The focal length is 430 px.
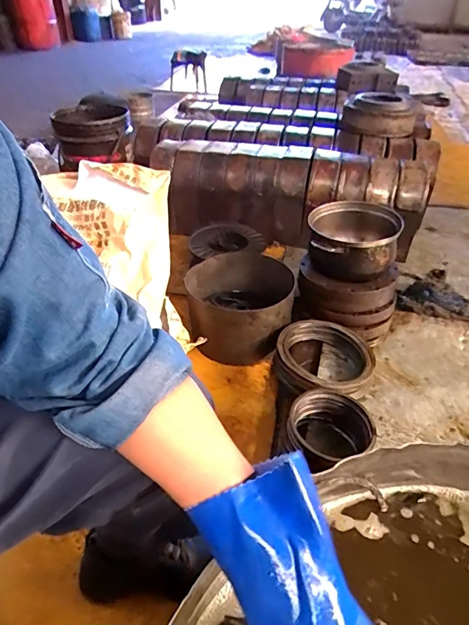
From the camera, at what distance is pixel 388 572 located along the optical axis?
418mm

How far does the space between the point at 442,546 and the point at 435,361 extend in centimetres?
65.1

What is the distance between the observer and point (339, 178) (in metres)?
1.342

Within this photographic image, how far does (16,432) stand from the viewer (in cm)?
39.5

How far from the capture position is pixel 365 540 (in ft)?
1.444

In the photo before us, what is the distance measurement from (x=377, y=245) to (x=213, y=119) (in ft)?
4.126

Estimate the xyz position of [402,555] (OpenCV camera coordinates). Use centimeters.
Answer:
(16.8, 24.3, 43.1)

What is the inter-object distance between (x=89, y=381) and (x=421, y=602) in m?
0.363

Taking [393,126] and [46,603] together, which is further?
[393,126]

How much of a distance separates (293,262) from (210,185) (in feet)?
1.284

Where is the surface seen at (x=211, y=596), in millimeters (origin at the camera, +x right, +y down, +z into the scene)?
(-21, 258, 392)

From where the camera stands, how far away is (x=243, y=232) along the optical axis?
1367 millimetres

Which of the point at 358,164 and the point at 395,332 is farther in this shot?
the point at 358,164

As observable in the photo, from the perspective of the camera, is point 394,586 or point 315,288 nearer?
point 394,586

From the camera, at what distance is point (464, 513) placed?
468 millimetres

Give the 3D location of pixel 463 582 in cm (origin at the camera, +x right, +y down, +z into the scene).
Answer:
(22.0, 25.9, 41.3)

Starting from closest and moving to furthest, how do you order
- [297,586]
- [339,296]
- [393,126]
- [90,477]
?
[297,586]
[90,477]
[339,296]
[393,126]

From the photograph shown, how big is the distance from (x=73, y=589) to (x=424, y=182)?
1.328 m

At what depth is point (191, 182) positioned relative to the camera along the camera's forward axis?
1518mm

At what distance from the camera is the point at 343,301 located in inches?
39.38

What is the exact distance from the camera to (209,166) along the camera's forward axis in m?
1.512

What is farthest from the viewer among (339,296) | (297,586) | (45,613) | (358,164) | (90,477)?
(358,164)

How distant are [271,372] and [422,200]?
0.759 m
